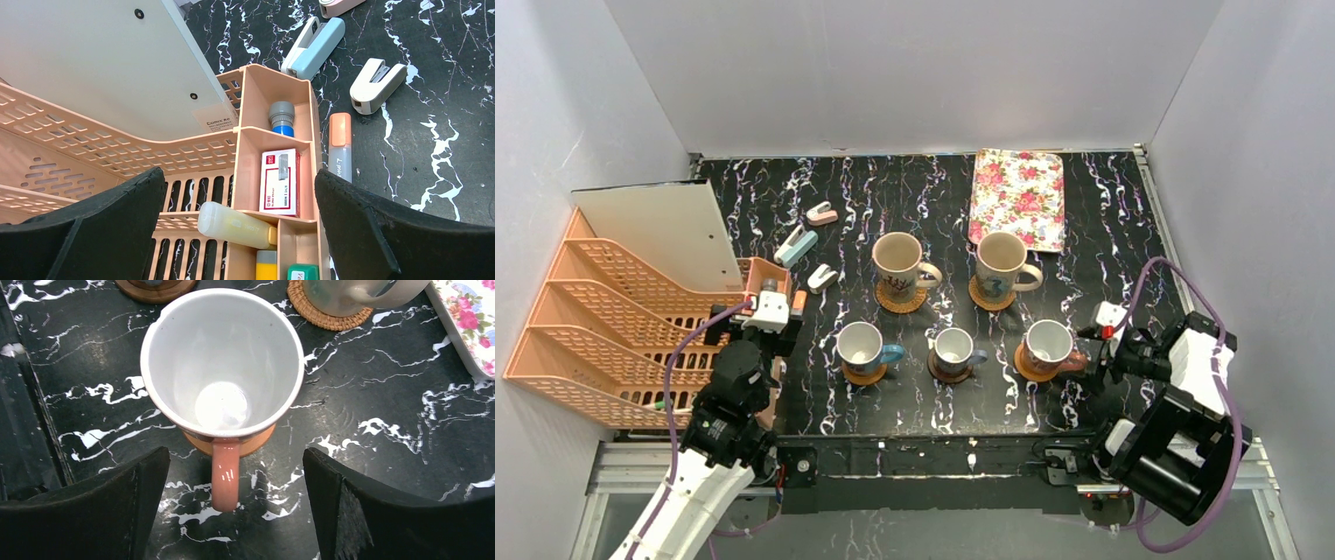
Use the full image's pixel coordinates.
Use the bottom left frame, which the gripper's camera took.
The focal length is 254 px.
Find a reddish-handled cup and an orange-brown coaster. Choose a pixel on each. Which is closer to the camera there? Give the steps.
Reddish-handled cup: at (222, 368), depth: about 19.1 cm
Orange-brown coaster: at (260, 445), depth: about 22.3 cm
Depths: 19.1 < 22.3
Closer to the camera: reddish-handled cup
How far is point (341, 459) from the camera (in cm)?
23.4
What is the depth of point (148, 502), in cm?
11.8
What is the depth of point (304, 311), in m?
0.259
